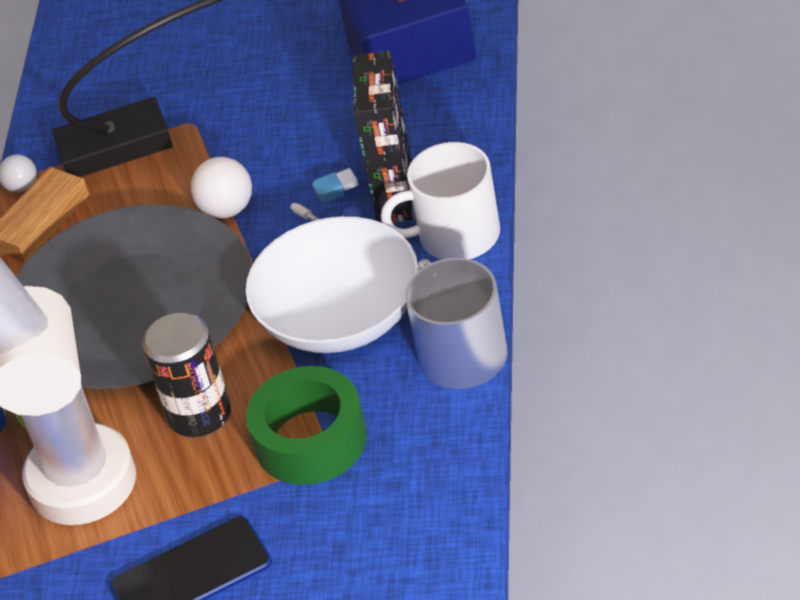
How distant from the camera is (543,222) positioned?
11.808ft

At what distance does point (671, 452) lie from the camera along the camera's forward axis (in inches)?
127.91

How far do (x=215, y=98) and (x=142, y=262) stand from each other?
0.272 meters

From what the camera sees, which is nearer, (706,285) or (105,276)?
(105,276)

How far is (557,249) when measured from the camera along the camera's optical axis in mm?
3554

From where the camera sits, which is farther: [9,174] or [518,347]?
[518,347]

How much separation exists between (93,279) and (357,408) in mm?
400

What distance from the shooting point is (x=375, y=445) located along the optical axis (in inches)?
90.99

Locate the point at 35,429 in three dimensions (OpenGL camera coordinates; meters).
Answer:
(-0.348, -0.124, -2.227)

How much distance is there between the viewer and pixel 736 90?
374.1 centimetres

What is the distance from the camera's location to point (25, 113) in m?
2.745

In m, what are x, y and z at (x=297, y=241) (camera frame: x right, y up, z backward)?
(-0.108, 0.062, -2.467)

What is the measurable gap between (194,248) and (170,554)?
414 mm

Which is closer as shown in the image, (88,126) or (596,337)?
(88,126)

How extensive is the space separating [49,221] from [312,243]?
315 millimetres

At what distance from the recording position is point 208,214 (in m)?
2.547

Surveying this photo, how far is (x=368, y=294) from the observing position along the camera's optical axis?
2451 mm
